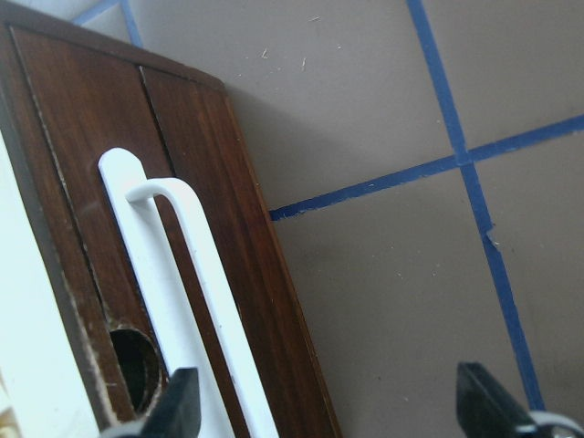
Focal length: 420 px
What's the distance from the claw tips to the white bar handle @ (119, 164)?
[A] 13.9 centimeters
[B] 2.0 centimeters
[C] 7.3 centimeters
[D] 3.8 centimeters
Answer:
A
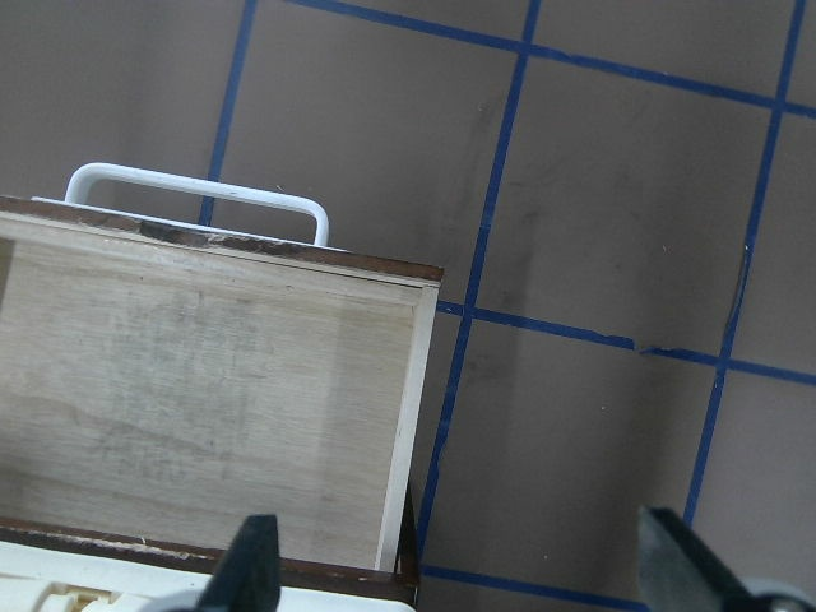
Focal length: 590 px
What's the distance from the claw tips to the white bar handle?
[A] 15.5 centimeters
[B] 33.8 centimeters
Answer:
B
